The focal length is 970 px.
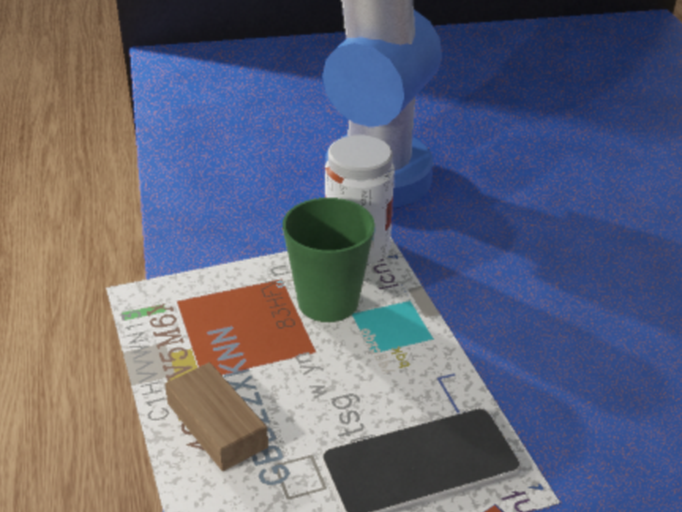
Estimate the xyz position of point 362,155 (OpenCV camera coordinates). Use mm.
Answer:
(21, -97, 945)

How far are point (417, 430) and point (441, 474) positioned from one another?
0.165ft

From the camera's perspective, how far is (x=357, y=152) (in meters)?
0.949

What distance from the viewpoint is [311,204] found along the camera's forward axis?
0.930 metres

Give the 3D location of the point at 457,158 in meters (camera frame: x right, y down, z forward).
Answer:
(0.141, -0.117, 1.171)

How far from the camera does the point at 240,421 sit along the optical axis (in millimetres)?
798

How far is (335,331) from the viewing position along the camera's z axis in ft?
3.042

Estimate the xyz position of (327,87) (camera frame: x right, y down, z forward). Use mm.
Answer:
(-14, -177, 1027)

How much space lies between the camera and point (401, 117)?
3.432 feet

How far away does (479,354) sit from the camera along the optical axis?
2.970ft

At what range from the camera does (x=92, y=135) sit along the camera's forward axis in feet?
7.894

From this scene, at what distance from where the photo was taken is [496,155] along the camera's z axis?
1178 mm

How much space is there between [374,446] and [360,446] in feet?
0.039

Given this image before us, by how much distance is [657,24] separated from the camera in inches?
58.10
